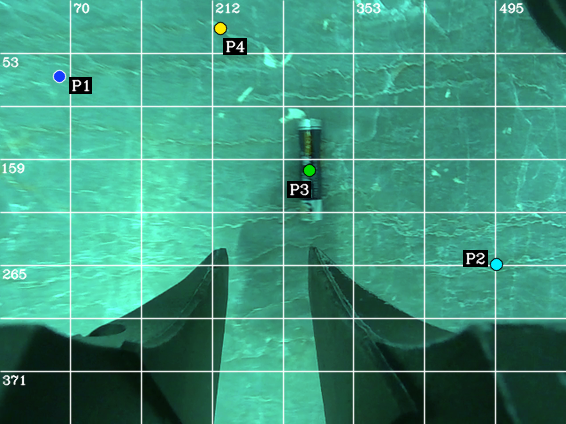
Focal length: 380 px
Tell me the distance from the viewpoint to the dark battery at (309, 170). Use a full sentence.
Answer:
Measured from the camera, the dark battery at (309, 170) is 15.8 centimetres away.
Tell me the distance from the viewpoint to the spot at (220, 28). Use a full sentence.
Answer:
Seen from the camera, the spot at (220, 28) lies at a depth of 15.5 centimetres.
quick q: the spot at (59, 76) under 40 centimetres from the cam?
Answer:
Yes
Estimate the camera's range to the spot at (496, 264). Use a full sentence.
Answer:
The distance from the camera to the spot at (496, 264) is 17.3 centimetres.
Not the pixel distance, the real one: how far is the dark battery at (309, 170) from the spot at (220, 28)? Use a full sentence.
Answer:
The real-world distance between the dark battery at (309, 170) and the spot at (220, 28) is approximately 6.8 centimetres.
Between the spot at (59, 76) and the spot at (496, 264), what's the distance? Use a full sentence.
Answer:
Between the spot at (59, 76) and the spot at (496, 264), the distance is 20.6 centimetres.
